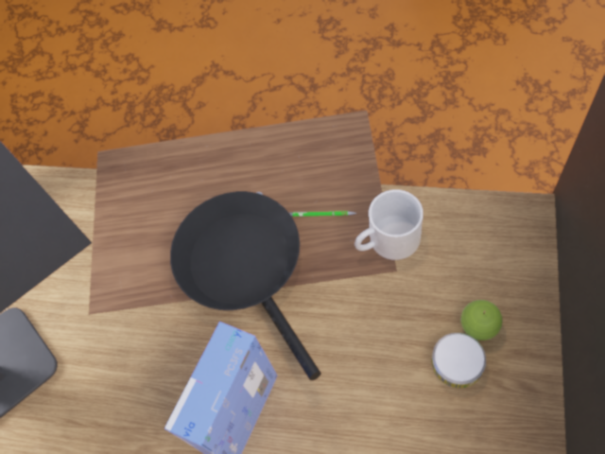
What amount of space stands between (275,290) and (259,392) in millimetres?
184

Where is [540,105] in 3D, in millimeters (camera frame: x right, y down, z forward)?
(781, -399, 2152)

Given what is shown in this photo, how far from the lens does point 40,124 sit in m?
2.365

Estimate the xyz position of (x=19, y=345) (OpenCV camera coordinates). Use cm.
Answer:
(-51.3, 21.5, 118.7)

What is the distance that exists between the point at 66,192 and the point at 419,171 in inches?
44.89

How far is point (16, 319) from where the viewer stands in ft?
3.976

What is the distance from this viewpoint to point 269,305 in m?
1.126

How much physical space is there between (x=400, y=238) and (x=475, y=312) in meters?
0.172

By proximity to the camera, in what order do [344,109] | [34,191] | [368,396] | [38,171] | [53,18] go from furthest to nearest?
[53,18]
[344,109]
[38,171]
[368,396]
[34,191]

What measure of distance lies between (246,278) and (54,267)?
1.085 ft

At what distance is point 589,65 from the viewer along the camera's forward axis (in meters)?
2.203

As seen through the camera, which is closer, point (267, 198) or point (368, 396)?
point (368, 396)

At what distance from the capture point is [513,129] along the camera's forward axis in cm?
212.2

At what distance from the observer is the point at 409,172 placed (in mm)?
2092

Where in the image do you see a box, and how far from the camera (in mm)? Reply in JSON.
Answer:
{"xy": [224, 393], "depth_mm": 893}

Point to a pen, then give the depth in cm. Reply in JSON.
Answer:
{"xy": [320, 214], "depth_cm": 124.3}

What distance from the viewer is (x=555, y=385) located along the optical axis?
3.463 ft

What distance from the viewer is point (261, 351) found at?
980 mm

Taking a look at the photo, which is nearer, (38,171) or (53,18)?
(38,171)
